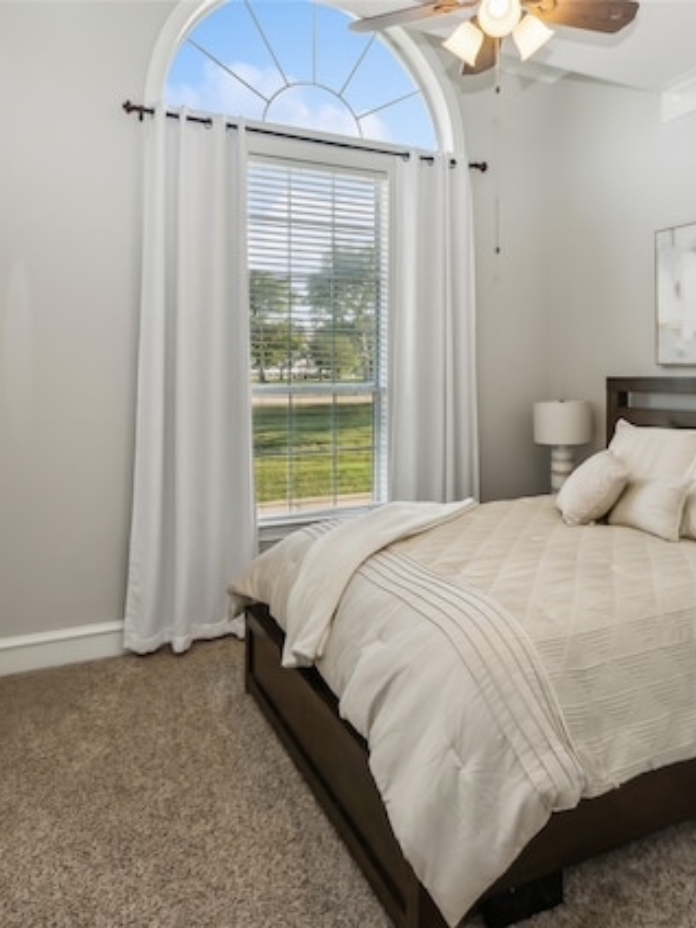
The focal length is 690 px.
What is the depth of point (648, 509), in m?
2.61
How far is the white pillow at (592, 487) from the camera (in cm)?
273.8
